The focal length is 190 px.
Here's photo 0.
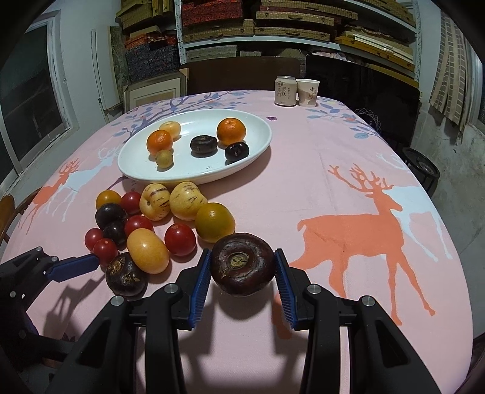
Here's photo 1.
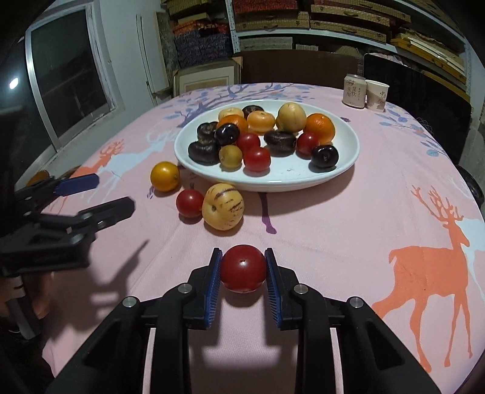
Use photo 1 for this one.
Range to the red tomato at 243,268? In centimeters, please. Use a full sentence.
The depth at the red tomato at 243,268 is 10.1cm.
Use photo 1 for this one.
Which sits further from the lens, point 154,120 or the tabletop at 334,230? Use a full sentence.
From the camera's viewpoint, the farther of the tabletop at 334,230 and point 154,120 is point 154,120.
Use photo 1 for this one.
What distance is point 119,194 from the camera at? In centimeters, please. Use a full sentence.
Along the camera's viewing axis, point 119,194 is 23.0cm out.
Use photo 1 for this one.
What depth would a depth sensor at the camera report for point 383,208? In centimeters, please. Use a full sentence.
The estimated depth of point 383,208 from the camera is 16.3cm.
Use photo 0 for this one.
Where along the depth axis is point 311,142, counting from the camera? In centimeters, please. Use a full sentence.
Relative to the camera, point 311,142 sits at a depth of 30.9cm.
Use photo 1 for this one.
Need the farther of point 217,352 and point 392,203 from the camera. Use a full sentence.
Between point 217,352 and point 392,203, the greater distance from the camera belongs to point 392,203.
